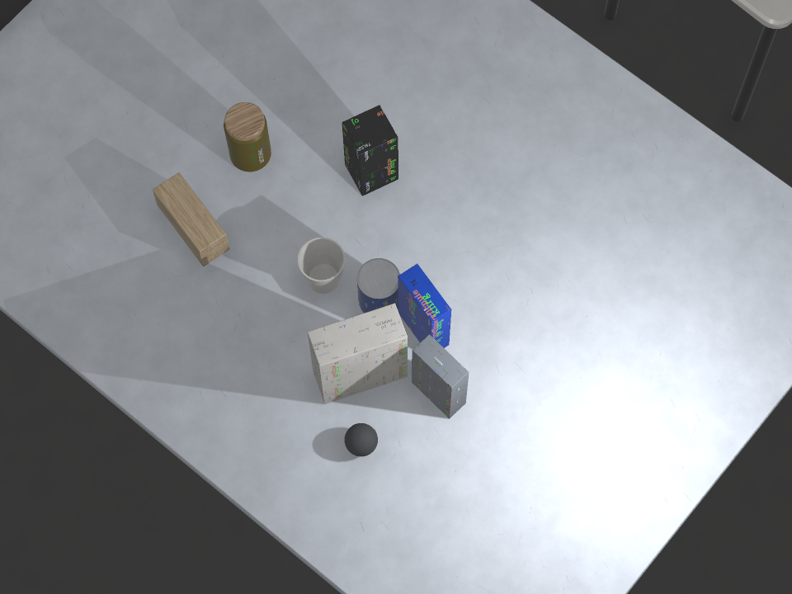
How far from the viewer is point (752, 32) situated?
4308 millimetres

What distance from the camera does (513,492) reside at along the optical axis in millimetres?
3157

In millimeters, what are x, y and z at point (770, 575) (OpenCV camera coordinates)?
(774, 574, 3863)

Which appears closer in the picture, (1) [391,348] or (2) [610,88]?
(1) [391,348]

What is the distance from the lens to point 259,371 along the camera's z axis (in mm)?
3235

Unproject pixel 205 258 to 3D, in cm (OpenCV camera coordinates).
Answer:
(-33.4, -6.7, 327.6)

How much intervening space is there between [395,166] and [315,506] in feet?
2.028

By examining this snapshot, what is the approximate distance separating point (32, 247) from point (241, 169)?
1.295 ft

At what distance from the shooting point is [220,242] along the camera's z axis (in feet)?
10.709

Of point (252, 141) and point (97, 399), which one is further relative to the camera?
point (97, 399)

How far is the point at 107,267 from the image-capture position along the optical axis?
3304mm

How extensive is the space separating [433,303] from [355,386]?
0.215m

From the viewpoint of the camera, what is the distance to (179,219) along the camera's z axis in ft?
10.691

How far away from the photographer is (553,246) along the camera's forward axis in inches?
130.52

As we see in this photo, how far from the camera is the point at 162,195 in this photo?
3.274m

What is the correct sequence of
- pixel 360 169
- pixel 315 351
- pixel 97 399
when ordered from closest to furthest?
1. pixel 315 351
2. pixel 360 169
3. pixel 97 399

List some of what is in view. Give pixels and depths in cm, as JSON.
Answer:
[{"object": "box", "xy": [370, 150], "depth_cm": 319.2}, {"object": "cup", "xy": [322, 264], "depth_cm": 330.1}]

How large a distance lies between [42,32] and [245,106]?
47.5 cm
